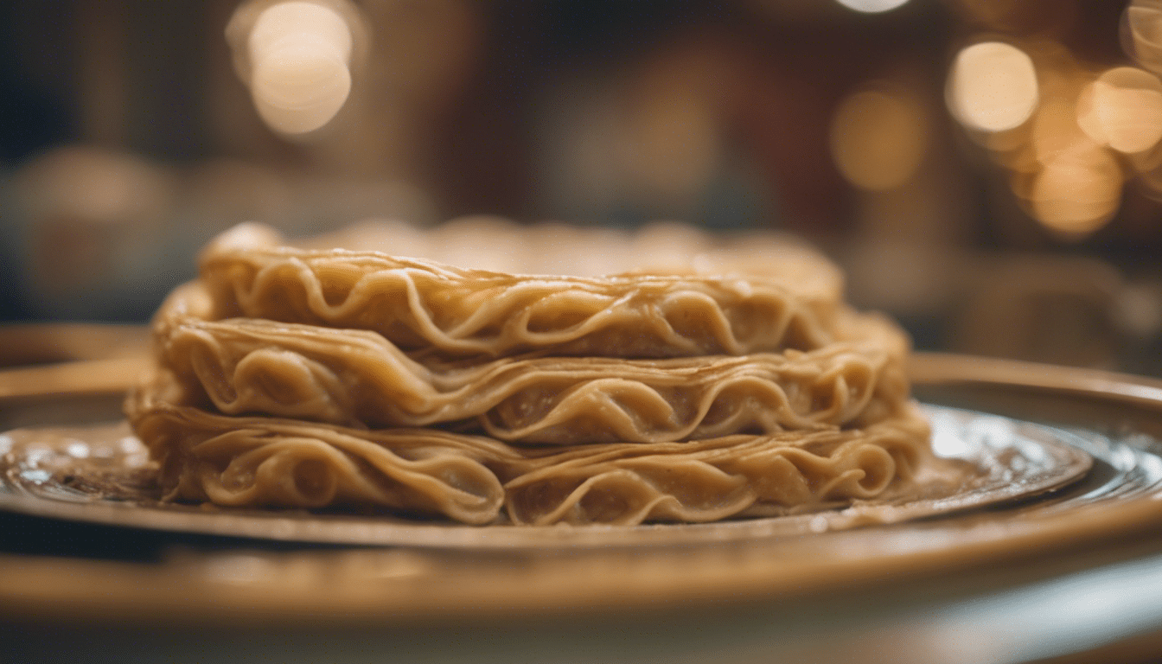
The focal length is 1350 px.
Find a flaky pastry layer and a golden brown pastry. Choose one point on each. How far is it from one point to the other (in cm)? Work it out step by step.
Flaky pastry layer: at (517, 472), depth ≈ 21.8 cm
Golden brown pastry: at (522, 387), depth ≈ 21.9 cm
Gap in the image plane ≈ 1.4 cm
Depth gap = 21.9 − 21.8 = 0.1 cm
Distance = √(gap in the image plane² + depth gap²) = √(1.4² + 0.1²) = 1.4 cm
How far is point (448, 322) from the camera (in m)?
0.23
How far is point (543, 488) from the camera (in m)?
0.22
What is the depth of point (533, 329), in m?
0.23
